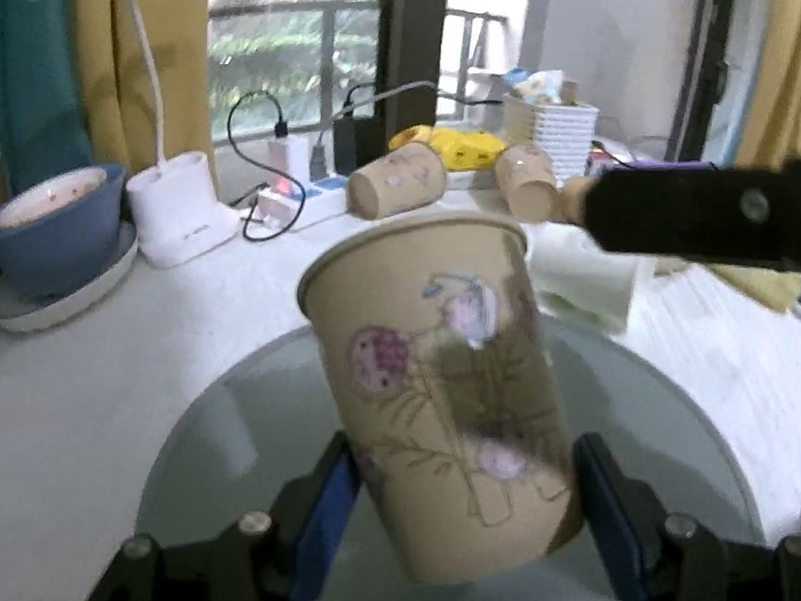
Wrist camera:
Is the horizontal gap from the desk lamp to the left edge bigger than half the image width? no
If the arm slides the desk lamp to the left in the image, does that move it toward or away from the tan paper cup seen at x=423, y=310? away from
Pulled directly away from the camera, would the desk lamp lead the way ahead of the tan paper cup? yes
